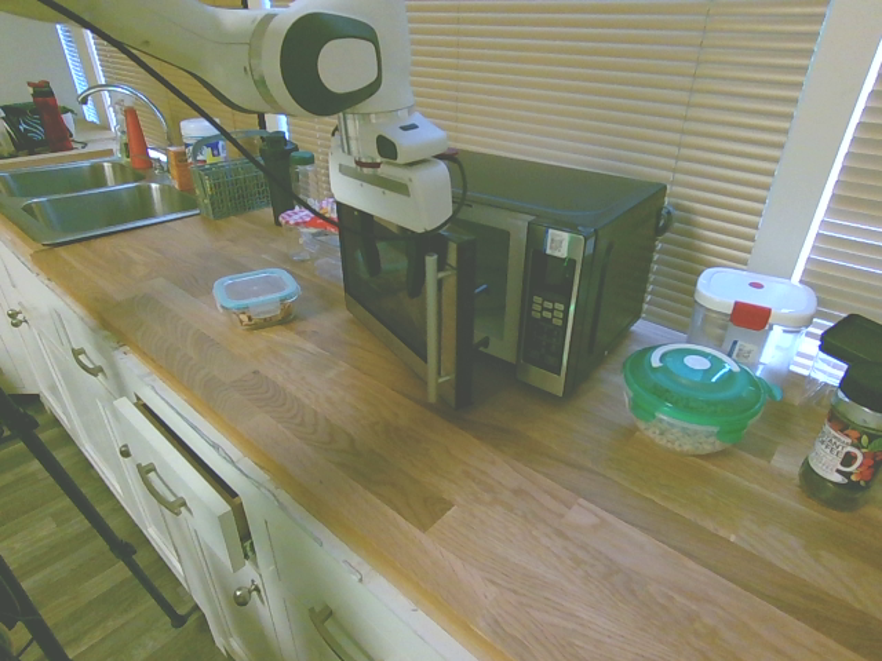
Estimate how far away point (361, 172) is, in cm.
65.8
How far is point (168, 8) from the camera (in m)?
0.48
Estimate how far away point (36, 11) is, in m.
0.35
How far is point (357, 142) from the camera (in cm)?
59.2
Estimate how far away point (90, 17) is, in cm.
37.7
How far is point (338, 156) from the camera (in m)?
0.68
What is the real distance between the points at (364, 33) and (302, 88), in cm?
7.9
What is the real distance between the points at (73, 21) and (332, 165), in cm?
34.5
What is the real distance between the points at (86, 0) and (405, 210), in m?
0.33
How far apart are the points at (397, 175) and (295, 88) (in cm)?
15.1
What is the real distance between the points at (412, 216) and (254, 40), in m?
0.23
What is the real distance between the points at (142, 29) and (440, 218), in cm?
31.6
